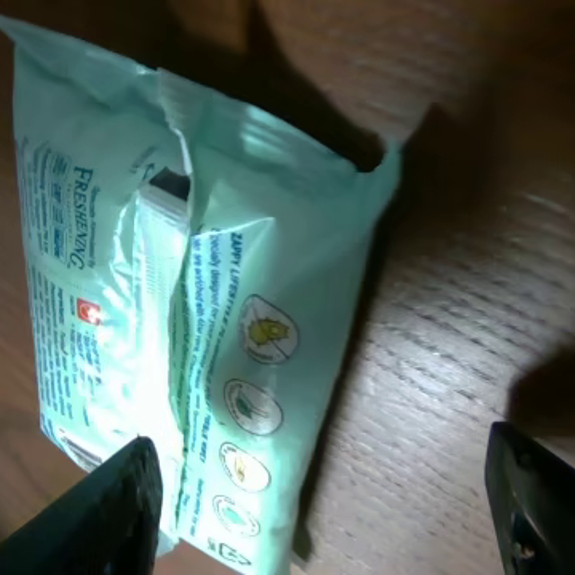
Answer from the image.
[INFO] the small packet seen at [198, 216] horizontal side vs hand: Left
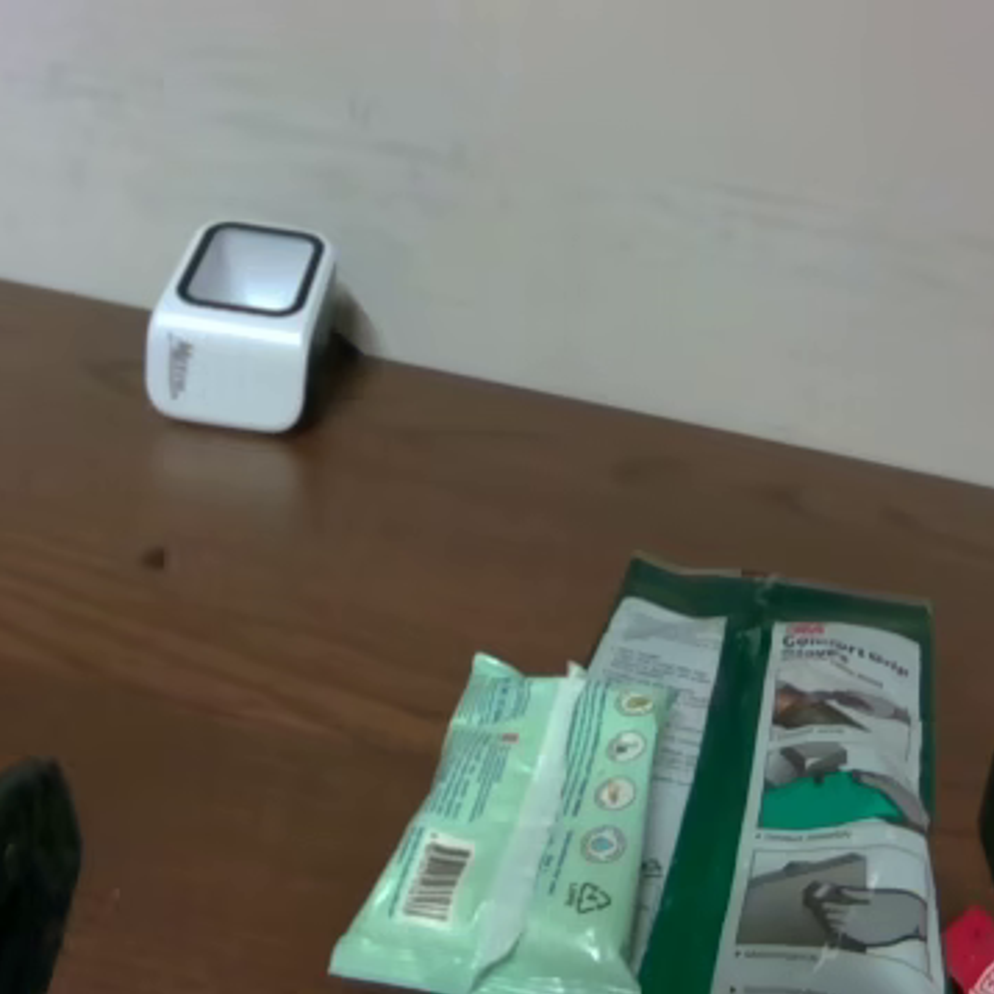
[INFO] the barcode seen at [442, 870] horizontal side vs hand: Left
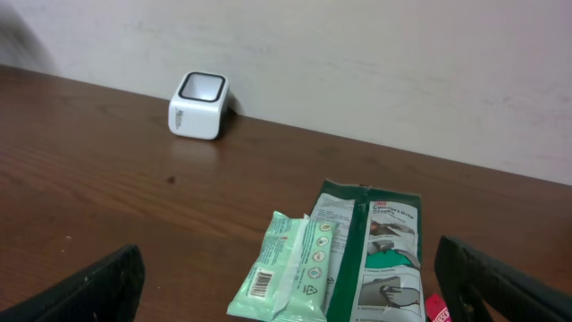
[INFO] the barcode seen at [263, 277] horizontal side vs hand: Left
